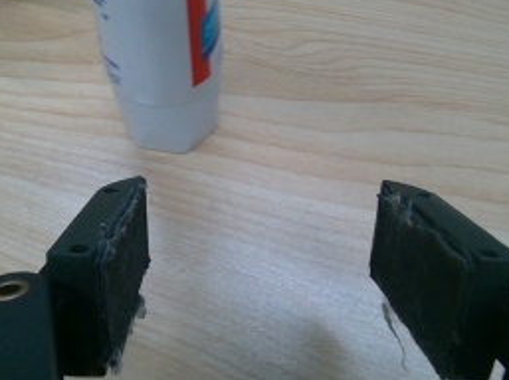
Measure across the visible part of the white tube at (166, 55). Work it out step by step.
Real size ≈ 3.5 cm
Edges: (101, 55), (220, 55)
Size in the image = 220 − 101 = 119 px
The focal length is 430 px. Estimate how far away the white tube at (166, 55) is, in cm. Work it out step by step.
Depth = focal length × real size ÷ size in the image = 430 × 3.5 ÷ 119 = 12.6 cm
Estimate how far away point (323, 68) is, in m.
0.19
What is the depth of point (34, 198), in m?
0.15
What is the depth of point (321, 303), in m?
0.13
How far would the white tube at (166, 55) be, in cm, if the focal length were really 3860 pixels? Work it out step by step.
Depth = focal length × real size ÷ size in the image = 3860 × 3.5 ÷ 119 = 113.5 cm
